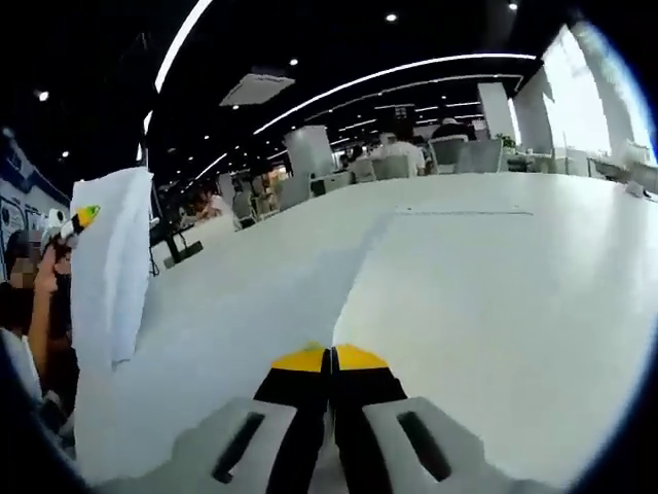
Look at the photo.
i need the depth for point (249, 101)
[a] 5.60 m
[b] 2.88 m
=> b
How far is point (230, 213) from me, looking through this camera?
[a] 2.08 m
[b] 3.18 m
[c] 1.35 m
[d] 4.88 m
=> a
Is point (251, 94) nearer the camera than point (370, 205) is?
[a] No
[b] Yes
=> a
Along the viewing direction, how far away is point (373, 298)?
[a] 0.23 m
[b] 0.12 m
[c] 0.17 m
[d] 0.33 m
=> c
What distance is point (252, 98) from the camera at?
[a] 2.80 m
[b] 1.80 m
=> a
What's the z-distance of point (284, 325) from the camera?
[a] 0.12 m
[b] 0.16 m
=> b
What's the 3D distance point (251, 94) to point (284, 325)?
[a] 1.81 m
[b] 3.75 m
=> b
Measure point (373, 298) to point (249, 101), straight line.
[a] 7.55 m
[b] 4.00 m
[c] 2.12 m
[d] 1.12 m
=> b
